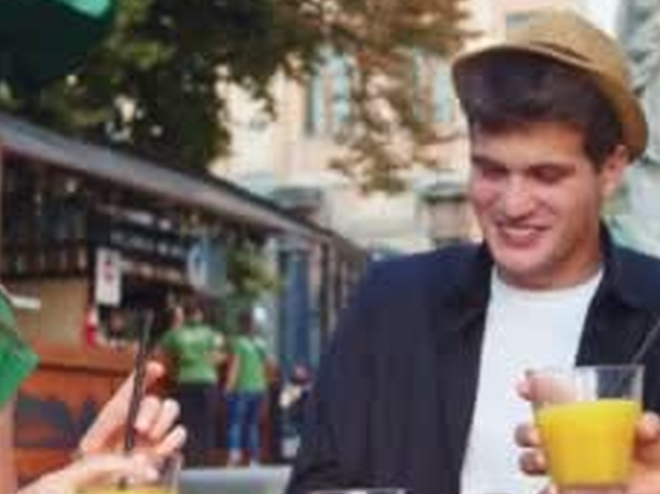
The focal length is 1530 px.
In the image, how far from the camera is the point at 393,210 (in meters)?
28.5

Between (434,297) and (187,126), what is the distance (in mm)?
11565

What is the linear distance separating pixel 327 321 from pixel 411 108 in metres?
4.81

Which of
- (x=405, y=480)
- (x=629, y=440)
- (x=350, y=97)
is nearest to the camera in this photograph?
(x=629, y=440)

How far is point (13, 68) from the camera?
4.65 meters

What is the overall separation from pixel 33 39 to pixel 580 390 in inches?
116

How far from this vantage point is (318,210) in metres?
29.0

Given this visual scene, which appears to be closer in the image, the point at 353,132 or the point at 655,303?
the point at 655,303

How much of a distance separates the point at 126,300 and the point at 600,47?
525 inches

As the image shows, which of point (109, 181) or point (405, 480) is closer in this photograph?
point (405, 480)

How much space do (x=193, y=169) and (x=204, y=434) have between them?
2.84 m

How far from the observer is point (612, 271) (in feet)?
9.38

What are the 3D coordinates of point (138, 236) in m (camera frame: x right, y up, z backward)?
(-1.94, 0.10, -15.61)

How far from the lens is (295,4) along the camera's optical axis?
542 inches

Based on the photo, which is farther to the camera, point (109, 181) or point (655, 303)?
point (109, 181)

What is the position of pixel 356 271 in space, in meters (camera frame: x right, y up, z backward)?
(0.37, -0.34, -21.12)

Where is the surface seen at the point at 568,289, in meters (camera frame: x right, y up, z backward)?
(0.46, -0.08, -2.93)

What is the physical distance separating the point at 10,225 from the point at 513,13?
58.8 ft

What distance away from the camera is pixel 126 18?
11189 millimetres

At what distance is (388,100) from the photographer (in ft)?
51.3

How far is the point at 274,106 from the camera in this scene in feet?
49.3

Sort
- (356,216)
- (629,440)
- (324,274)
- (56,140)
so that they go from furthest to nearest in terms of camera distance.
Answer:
(356,216)
(324,274)
(56,140)
(629,440)

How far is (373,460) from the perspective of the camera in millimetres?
2800
